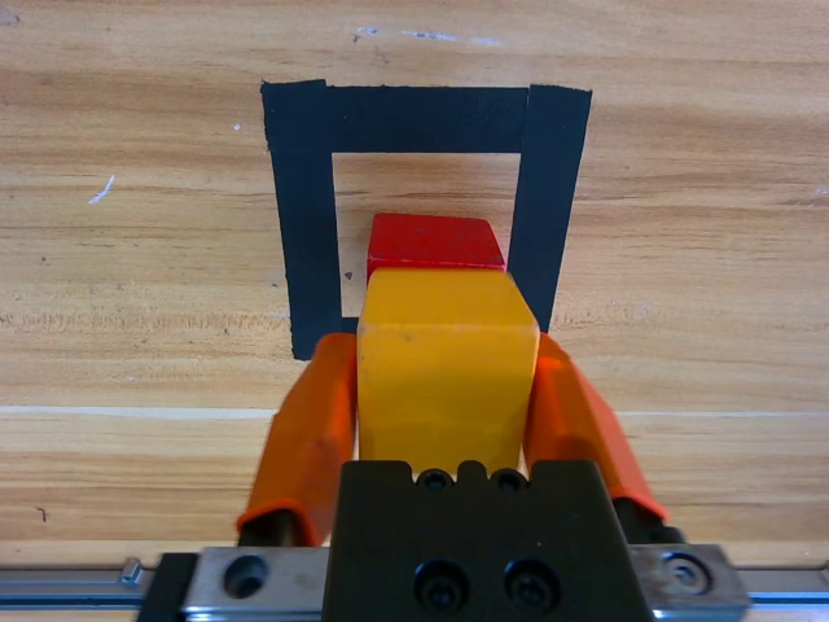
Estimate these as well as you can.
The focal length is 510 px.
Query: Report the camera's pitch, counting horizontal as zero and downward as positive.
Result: 60 deg
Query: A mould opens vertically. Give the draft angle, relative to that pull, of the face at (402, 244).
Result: 1 deg
